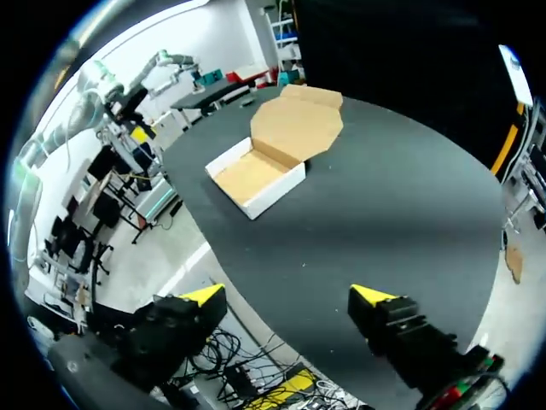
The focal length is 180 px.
The distance between the camera and the surface at (191, 151) comes out to 566 mm.
The distance between the lens and the surface at (220, 255) is 310 mm.
The surface at (230, 120) appears at a camera distance of 628 mm.
Comparing the surface at (429, 169) with the surface at (212, 279), the nearer to the camera is the surface at (429, 169).
Along the camera's viewing axis, the surface at (262, 275) is 274 mm out.
